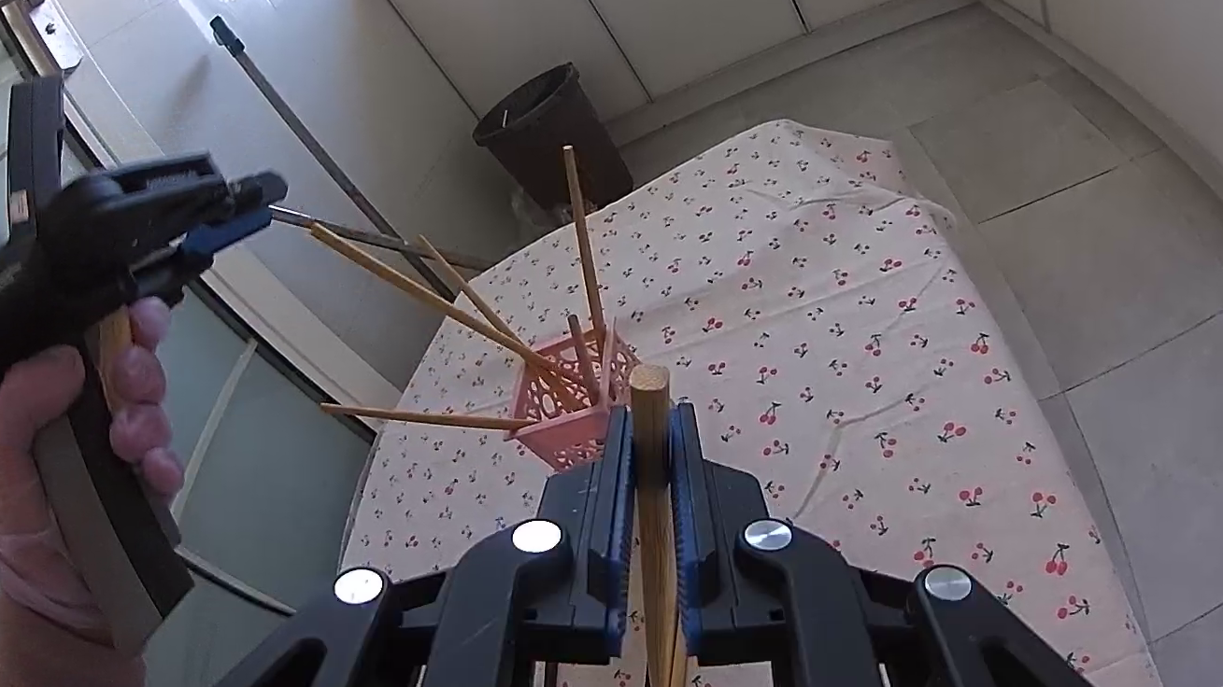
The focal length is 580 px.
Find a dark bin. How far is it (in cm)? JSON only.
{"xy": [550, 112], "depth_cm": 105.2}
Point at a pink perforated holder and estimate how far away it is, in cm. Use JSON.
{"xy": [571, 436], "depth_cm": 34.1}
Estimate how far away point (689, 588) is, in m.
0.069
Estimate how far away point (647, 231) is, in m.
0.603
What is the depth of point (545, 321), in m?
0.582
